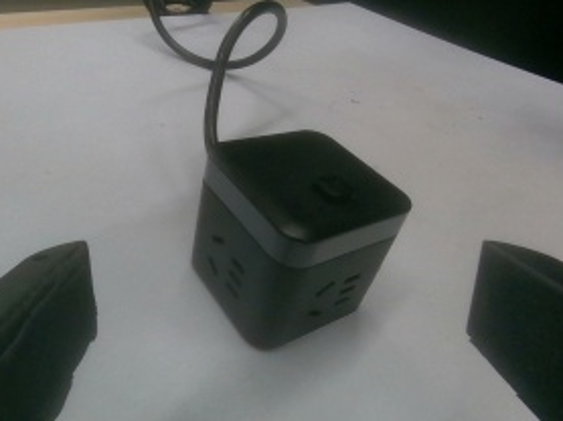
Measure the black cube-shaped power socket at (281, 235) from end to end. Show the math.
Actual size ≈ 8.4 cm
Edge pixels: (235, 324), (332, 140)
Size in pixels = sqrt((332 - 235)^2 + (324 - 140)^2) = 208 px
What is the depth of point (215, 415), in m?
0.148
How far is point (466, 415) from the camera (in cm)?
16.5
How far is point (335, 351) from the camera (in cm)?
17.6
